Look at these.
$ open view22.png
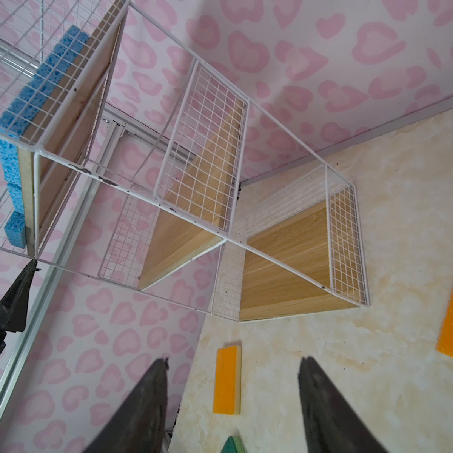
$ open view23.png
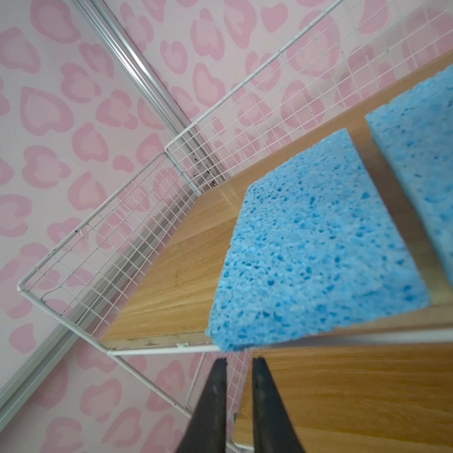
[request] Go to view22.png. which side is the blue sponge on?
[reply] left
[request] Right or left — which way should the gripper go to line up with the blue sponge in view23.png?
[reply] right
